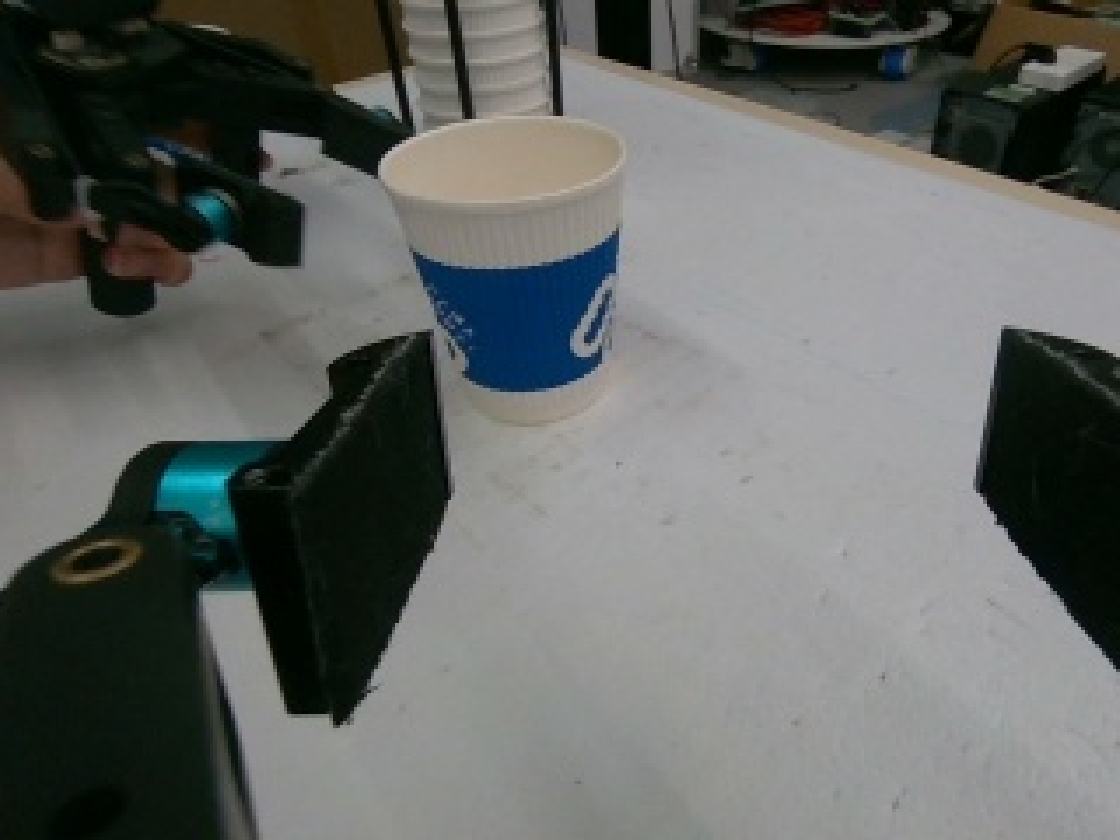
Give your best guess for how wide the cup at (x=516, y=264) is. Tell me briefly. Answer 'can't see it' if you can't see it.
The real width of the cup at (x=516, y=264) is roughly 2.6 inches.
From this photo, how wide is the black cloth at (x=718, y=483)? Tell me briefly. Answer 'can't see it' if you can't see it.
can't see it
